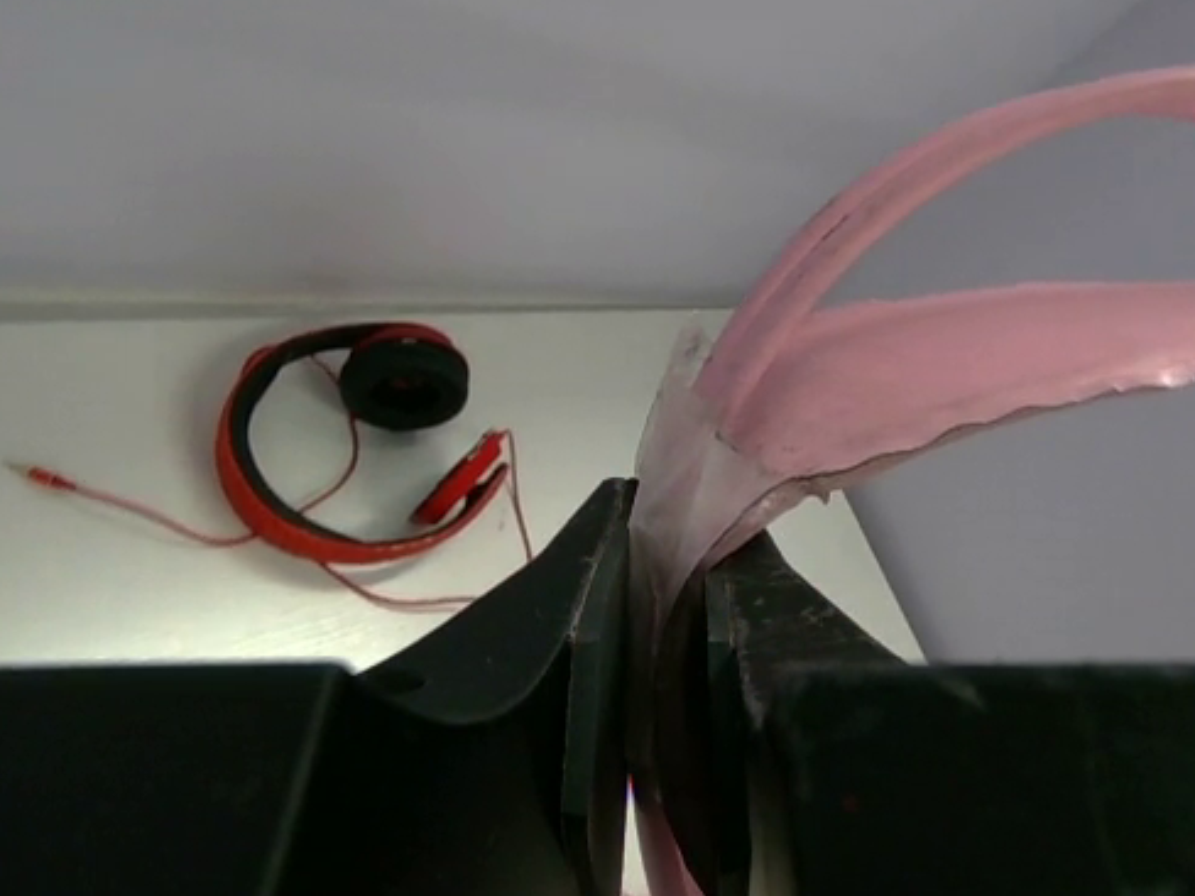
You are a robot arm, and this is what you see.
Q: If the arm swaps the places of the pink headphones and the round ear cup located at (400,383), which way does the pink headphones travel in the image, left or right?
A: left
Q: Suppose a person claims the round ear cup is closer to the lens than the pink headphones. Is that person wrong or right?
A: wrong
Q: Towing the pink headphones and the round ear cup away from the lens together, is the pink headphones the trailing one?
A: yes
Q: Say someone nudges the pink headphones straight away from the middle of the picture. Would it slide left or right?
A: right
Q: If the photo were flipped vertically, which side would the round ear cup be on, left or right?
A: left
